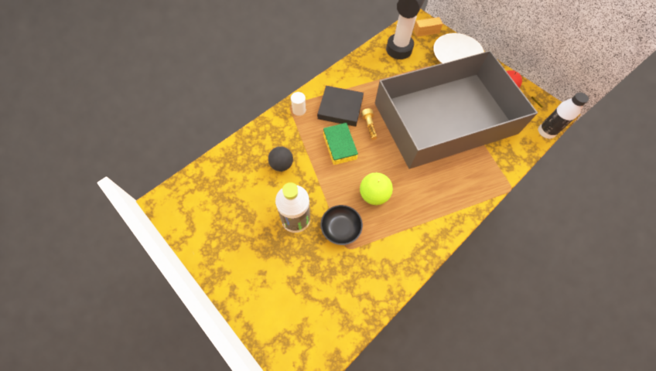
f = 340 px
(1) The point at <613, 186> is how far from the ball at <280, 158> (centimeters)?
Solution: The segment joining the ball at <280, 158> and the point at <613, 186> has a length of 156.2 cm.
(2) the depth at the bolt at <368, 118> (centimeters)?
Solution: Relative to the camera, the bolt at <368, 118> sits at a depth of 88.5 cm.
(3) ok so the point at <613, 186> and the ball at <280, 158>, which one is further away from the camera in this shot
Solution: When the point at <613, 186> and the ball at <280, 158> are compared by camera distance, the farther is the point at <613, 186>.
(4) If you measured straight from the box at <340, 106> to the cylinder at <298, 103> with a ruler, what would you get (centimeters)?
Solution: The Euclidean distance from the box at <340, 106> to the cylinder at <298, 103> measures 11.3 cm.
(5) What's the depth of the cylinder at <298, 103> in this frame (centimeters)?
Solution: The camera is separated from the cylinder at <298, 103> by 86.8 cm.
